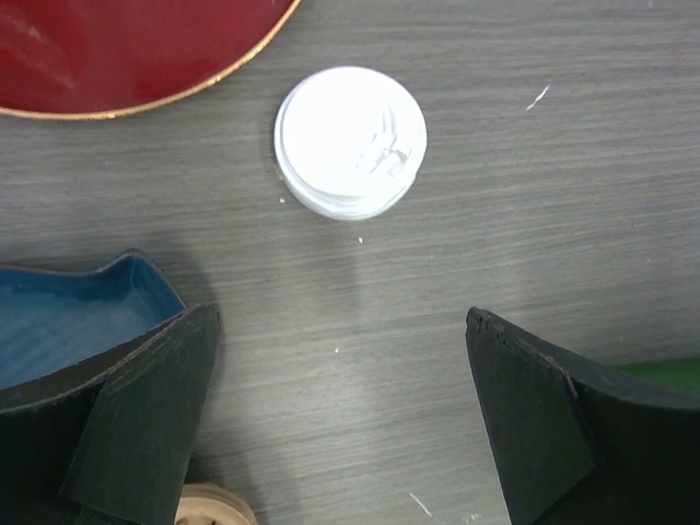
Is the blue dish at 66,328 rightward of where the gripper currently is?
no
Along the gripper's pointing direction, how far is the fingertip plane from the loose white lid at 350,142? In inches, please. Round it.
5 inches
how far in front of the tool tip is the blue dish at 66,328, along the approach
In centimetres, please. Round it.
4 centimetres
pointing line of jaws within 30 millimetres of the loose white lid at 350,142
yes
